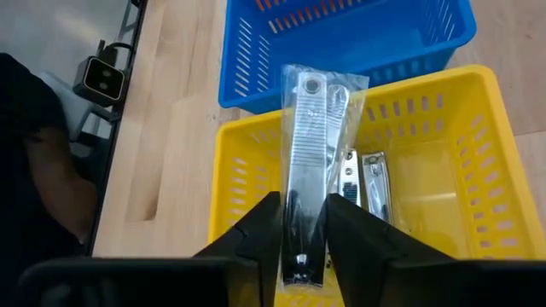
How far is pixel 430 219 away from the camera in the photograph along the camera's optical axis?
0.161 meters

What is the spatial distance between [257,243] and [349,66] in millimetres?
188

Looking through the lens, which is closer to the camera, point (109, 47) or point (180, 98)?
point (180, 98)

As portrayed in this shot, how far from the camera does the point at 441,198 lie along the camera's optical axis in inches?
6.38

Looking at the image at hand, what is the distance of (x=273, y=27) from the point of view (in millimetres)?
247

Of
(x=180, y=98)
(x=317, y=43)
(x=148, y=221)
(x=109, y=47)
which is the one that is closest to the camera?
(x=317, y=43)

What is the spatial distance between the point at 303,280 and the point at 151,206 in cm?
22.4

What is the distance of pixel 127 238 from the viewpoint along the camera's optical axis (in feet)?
0.894

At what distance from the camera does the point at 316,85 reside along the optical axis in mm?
101

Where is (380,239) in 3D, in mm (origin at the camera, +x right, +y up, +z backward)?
(26, -20, -67)

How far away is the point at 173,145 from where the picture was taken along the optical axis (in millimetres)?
283

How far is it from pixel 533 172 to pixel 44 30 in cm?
300.8

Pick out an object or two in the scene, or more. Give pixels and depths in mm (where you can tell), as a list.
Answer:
- yellow bin [427,196]: 166 mm
- clear packet [307,146]

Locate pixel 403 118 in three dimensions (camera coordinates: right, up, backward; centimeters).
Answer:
(7.5, 2.2, -15.9)

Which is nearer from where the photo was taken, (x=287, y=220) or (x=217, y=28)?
(x=287, y=220)

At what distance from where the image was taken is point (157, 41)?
36.4 centimetres

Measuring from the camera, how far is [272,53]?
25.2 centimetres

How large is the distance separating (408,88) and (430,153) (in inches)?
2.25
